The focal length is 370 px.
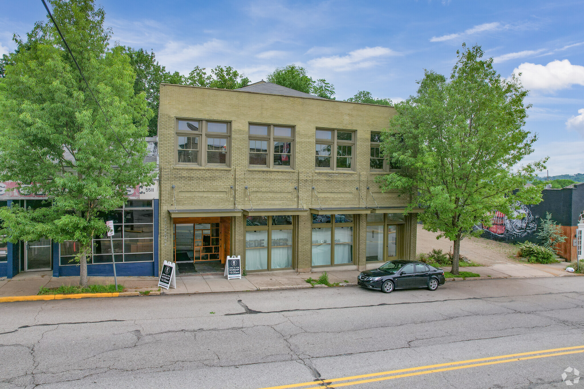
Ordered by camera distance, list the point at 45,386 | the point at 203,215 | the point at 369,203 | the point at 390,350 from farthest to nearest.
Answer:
the point at 369,203, the point at 203,215, the point at 390,350, the point at 45,386

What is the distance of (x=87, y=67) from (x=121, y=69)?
1.02 metres

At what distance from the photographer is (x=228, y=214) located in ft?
50.7

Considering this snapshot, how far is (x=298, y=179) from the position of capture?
17.2 meters

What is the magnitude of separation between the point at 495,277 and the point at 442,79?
10.0m

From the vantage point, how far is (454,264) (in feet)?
58.8

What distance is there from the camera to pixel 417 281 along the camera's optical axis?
48.3ft

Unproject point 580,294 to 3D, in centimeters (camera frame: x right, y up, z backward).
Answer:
(1172, -408, -1507)

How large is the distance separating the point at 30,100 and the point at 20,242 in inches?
240

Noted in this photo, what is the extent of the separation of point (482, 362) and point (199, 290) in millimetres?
9383

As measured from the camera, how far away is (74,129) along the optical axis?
12.2 metres

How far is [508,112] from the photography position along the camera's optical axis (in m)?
16.2

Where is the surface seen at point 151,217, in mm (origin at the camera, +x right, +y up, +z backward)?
(-5822, -960, -15406)

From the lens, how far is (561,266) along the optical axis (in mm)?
21531

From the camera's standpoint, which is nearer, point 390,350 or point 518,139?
point 390,350

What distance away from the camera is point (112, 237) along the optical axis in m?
14.9

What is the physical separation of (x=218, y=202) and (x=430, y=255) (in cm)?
1225

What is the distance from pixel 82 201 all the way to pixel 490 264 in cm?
2090

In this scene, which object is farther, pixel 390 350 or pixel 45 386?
pixel 390 350

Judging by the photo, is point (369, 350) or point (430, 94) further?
point (430, 94)

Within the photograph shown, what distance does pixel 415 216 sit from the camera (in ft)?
64.2

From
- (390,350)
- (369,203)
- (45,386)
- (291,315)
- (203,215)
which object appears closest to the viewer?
(45,386)

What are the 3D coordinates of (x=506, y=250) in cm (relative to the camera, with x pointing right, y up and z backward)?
(1433, -374, -2480)
